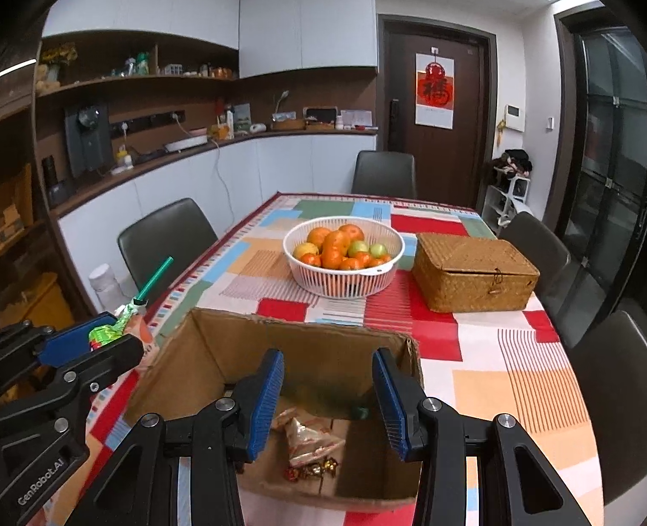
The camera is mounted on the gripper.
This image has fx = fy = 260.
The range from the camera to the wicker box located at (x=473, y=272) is 0.41 meters.
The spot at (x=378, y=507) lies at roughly 0.10 meters from the camera.
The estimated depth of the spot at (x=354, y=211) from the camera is 0.91 meters.
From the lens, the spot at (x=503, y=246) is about 0.50 meters away.
